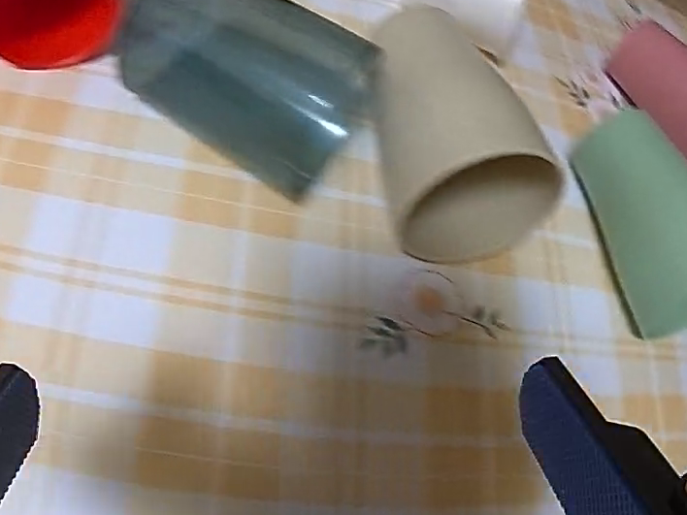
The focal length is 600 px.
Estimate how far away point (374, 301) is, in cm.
23.6
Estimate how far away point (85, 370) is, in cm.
19.4
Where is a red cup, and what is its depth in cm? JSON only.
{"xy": [49, 6], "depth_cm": 27.0}
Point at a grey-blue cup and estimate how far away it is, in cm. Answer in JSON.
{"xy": [244, 67], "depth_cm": 21.3}
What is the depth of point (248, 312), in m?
0.221
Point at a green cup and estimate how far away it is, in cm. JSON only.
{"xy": [680, 255], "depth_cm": 21.8}
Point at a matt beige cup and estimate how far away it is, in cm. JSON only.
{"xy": [454, 168], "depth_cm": 20.2}
